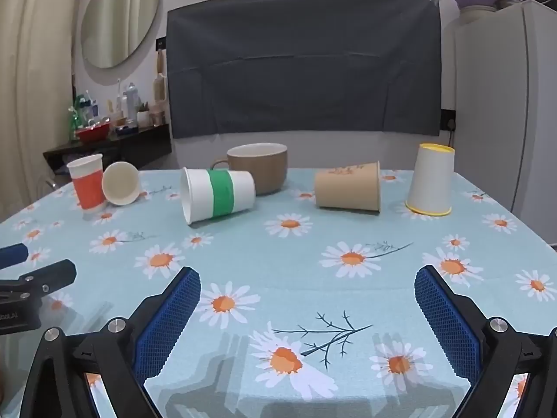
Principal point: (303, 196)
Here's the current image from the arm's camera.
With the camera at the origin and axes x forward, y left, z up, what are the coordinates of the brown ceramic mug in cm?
(38.9, 6.7, 4.0)
